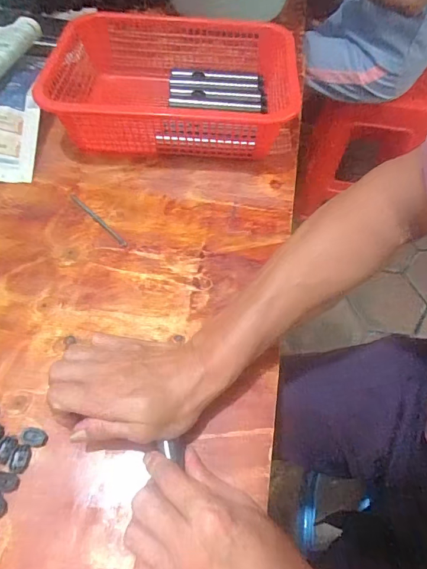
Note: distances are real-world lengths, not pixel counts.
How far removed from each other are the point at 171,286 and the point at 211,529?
9.75 inches

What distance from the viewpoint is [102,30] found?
23.03 inches

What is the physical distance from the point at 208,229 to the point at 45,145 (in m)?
0.271

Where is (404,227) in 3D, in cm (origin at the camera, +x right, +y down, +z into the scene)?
(16.0, -4.8, 31.7)

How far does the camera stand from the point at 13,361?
1.285 ft

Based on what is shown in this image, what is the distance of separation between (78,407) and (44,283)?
17.9 cm

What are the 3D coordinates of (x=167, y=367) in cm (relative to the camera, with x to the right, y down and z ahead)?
(-3.9, 7.0, 33.3)

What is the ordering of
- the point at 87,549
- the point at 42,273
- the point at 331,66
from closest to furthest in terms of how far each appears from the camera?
the point at 87,549 < the point at 42,273 < the point at 331,66

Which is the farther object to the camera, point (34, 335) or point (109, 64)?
point (109, 64)

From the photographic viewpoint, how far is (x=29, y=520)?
12.80 inches

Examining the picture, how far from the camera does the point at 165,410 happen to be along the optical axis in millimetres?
314

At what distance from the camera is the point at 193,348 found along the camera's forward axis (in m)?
0.344

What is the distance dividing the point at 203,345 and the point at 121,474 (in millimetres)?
130

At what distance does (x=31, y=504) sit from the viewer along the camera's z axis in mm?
331

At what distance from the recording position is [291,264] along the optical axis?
1.121 feet

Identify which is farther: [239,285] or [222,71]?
[222,71]

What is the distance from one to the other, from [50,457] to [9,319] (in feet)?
0.493

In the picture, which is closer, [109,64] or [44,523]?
[44,523]

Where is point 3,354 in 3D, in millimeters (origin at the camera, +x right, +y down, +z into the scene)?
(-208, 69, 394)

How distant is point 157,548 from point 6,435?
17.7 cm

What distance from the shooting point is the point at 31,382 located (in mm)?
381

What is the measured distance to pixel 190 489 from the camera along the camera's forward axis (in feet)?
0.900

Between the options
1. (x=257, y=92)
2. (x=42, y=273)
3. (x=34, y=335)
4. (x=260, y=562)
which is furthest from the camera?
(x=257, y=92)
